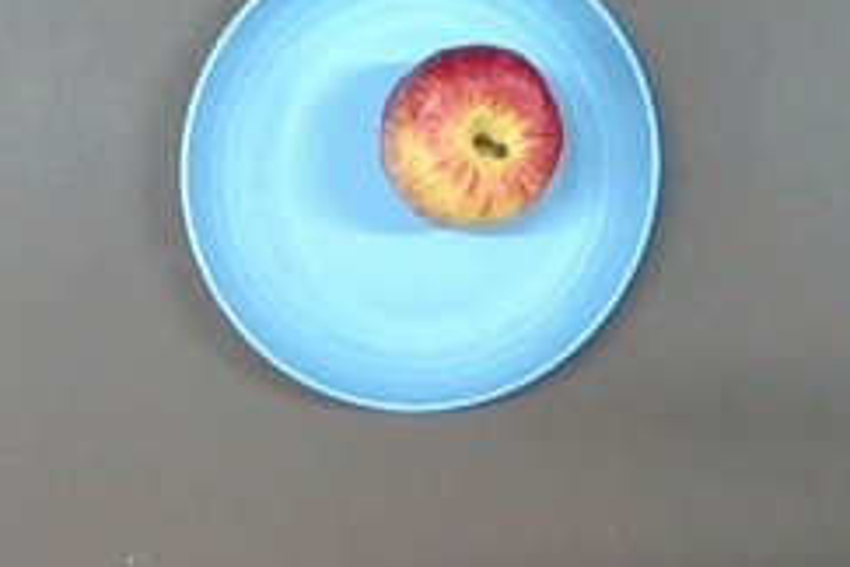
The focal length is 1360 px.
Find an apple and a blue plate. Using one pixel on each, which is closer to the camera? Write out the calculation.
Apple: at (470, 120), depth: about 52.3 cm
Blue plate: at (386, 309), depth: about 59.3 cm
Depths: 52.3 < 59.3
Closer: apple
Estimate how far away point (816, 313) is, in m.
0.595
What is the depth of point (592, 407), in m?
0.607
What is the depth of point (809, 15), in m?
0.571
